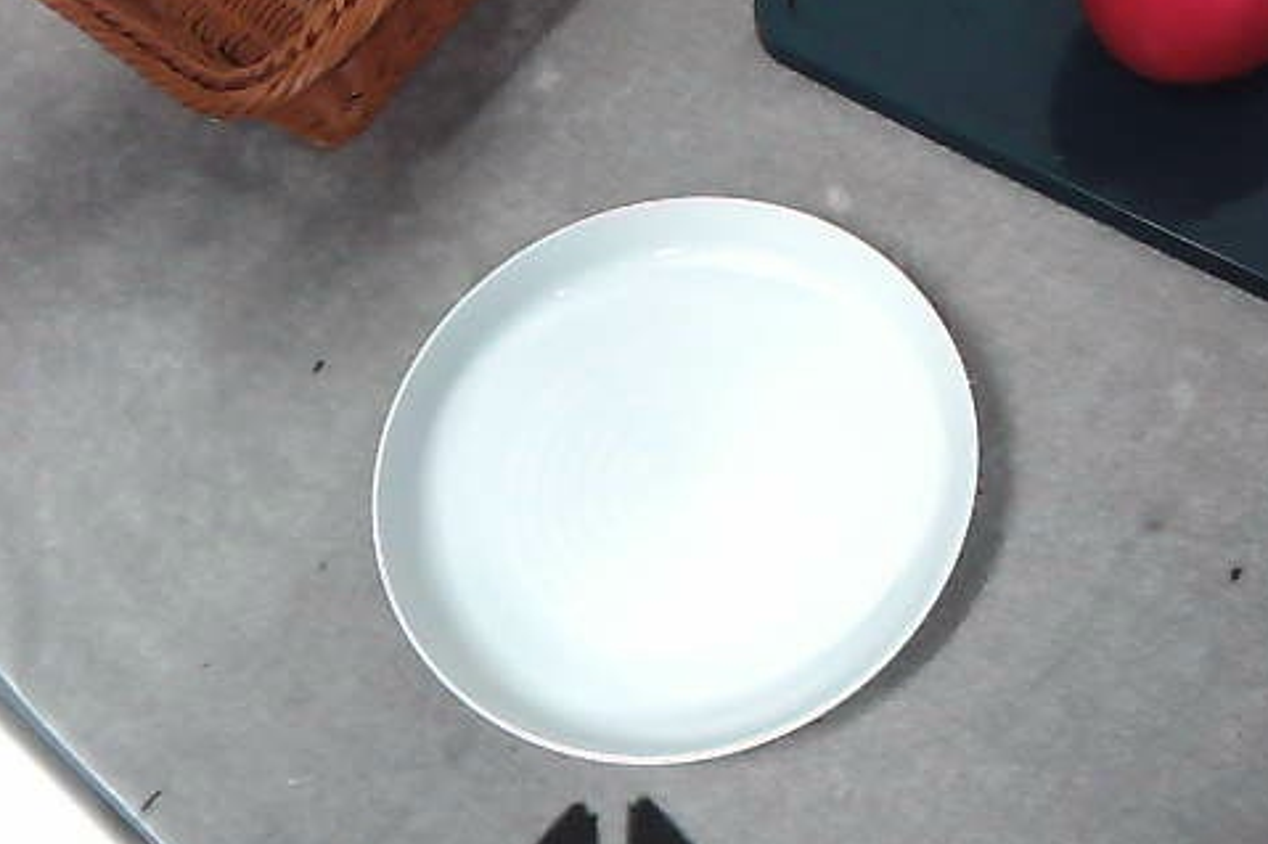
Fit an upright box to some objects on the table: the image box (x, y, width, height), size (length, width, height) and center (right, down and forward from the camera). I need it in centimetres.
- white plate: [373, 198, 604, 567]; [17.9, 17.8, 1.5]; [0.9, 1.5, 37.1] cm

